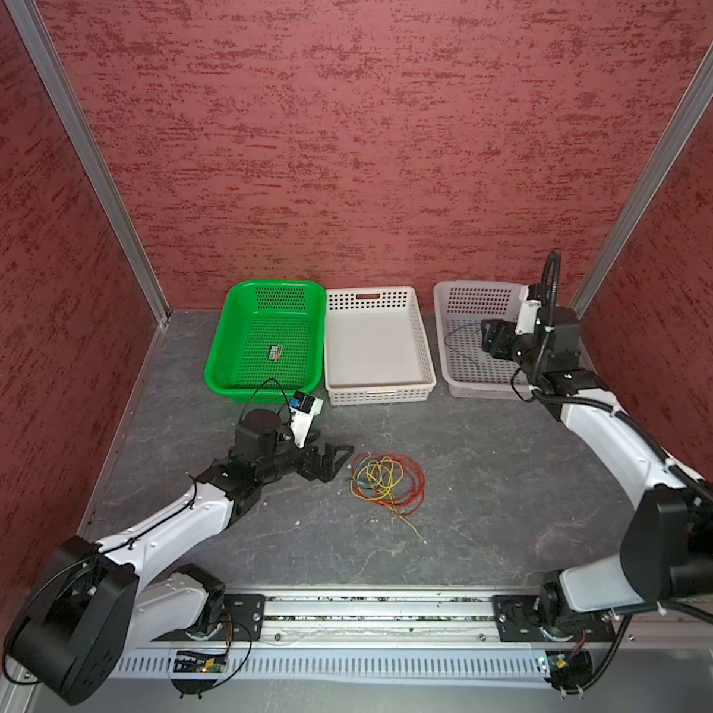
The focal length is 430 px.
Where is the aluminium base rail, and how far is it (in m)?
(294, 619), 0.763 m
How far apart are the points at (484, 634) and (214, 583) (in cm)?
46.5
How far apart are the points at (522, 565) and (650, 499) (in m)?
0.448
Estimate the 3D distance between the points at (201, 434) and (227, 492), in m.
0.420
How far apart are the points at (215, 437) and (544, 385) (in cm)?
70.8
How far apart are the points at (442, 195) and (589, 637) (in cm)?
90.8
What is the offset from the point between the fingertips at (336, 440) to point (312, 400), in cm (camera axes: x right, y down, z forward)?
-3.8, -8.7, -7.9
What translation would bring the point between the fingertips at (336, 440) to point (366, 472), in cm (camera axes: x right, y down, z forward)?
6.2, 8.3, 7.7
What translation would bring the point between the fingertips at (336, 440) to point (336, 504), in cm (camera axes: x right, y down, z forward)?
-0.2, 14.1, 5.0
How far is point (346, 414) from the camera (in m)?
1.030
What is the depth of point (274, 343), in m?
1.166
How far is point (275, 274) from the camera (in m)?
1.182
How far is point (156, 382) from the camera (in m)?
1.090
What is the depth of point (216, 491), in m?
0.605
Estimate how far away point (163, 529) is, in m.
0.506
